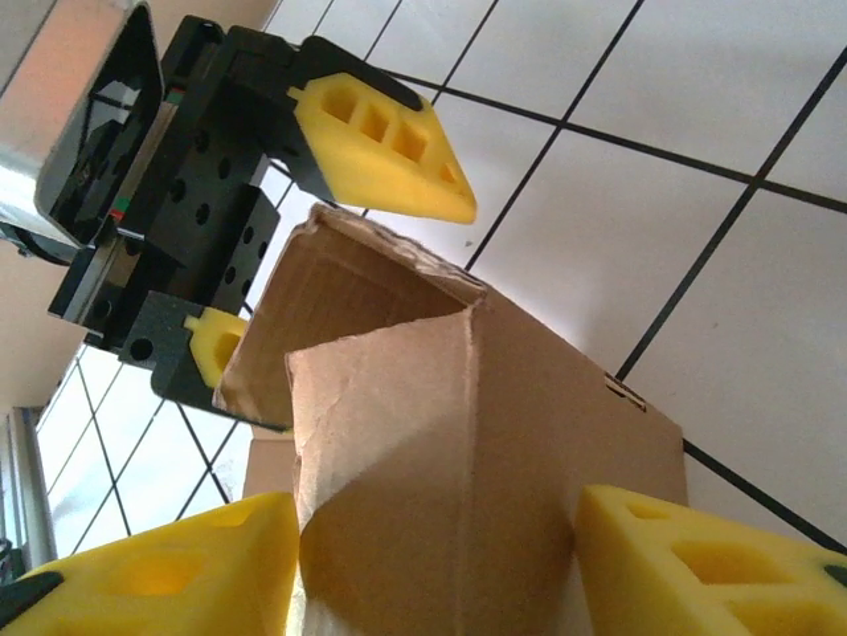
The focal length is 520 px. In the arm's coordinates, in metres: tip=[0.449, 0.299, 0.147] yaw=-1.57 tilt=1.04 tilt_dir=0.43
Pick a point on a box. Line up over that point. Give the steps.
Box: pixel (454, 427)
Spot straight below the gripper: (434, 516)
Error right in the image ≈ 0.015 m
Error up in the image ≈ 0.011 m
Image right, in the arm's axes = (cos(yaw), sin(yaw)) = (cos(-1.57), sin(-1.57)) = (0.001, -1.000)
Image up, in the arm's axes = (-sin(yaw), cos(yaw)) = (1.000, 0.001)
Move = error right × image right + error up × image up = 0.015 × (0.001, -1.000) + 0.011 × (1.000, 0.001) = (0.011, -0.015) m
New position = tip + move = (0.449, 0.299) + (0.011, -0.015) = (0.460, 0.284) m
Length of the move = √(0.011² + (-0.015)²) = 0.019 m
Lined up before moving (within 0.02 m)? 0.019 < 0.02, so yes
